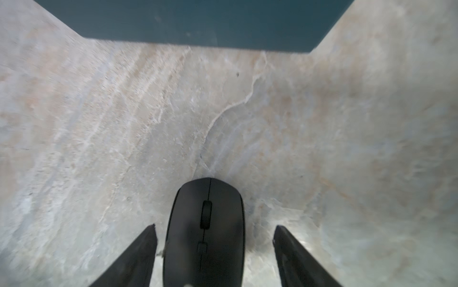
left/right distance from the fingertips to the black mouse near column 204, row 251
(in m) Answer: 0.011 meters left, approximately.
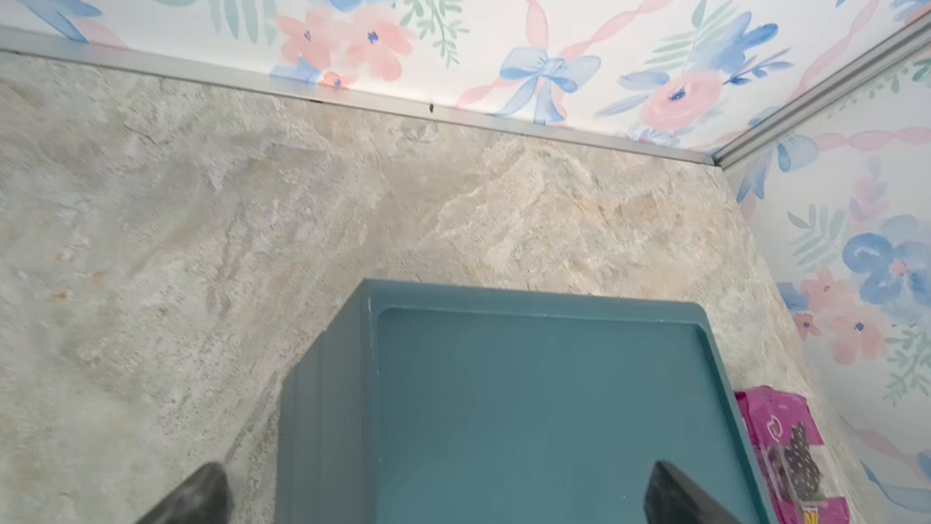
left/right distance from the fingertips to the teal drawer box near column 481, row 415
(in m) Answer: 0.015 meters right, approximately.
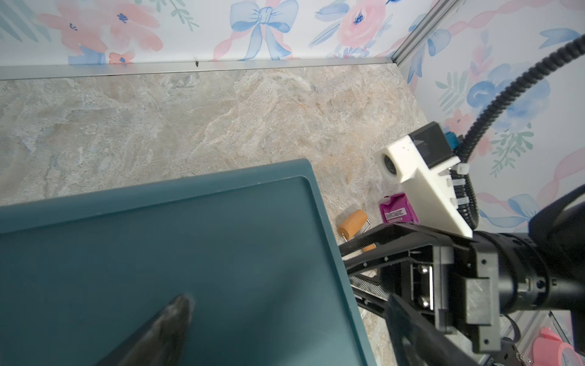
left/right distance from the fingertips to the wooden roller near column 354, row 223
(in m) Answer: 0.121 meters right, approximately.
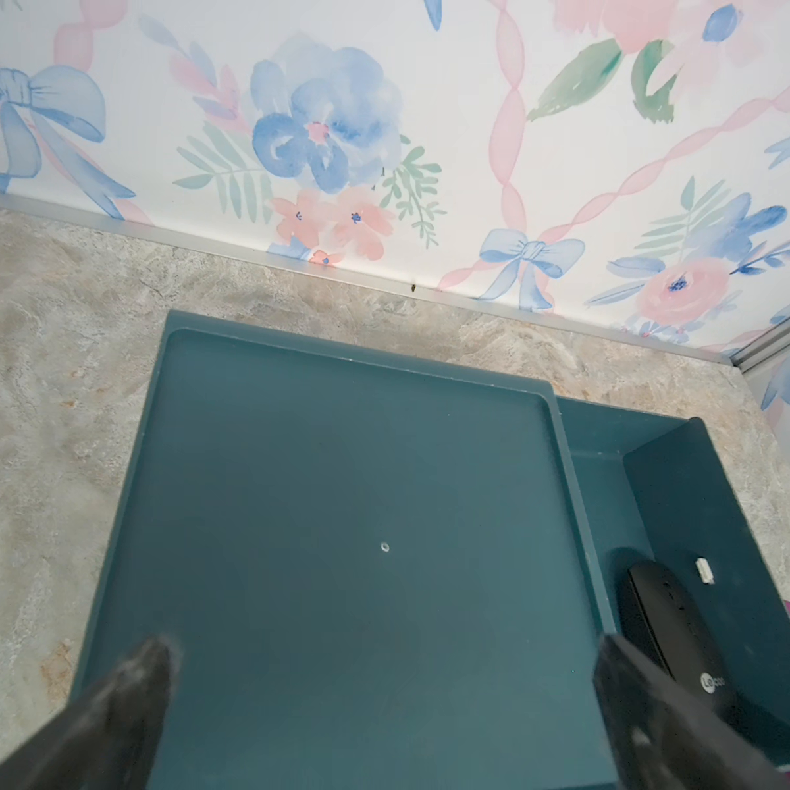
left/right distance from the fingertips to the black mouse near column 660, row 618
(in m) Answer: 0.172 meters right, approximately.
